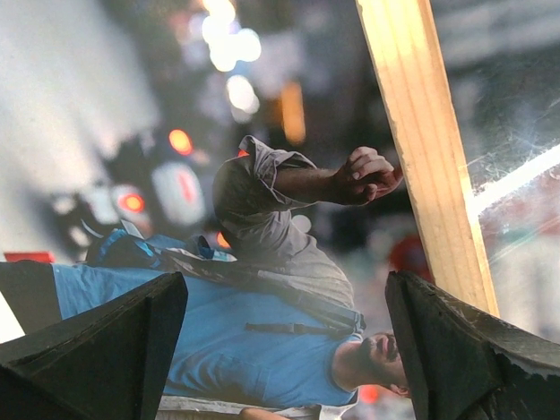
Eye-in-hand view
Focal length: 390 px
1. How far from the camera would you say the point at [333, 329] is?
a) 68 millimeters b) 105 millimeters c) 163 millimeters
c) 163 millimeters
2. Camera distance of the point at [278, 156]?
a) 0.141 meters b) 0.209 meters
a) 0.141 meters
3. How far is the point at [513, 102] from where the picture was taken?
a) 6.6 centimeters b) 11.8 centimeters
b) 11.8 centimeters
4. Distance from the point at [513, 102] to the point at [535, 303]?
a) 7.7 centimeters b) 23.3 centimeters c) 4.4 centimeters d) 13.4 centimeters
a) 7.7 centimeters
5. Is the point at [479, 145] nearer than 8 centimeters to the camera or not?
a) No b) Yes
a) No
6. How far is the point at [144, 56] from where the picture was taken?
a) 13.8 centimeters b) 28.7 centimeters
a) 13.8 centimeters
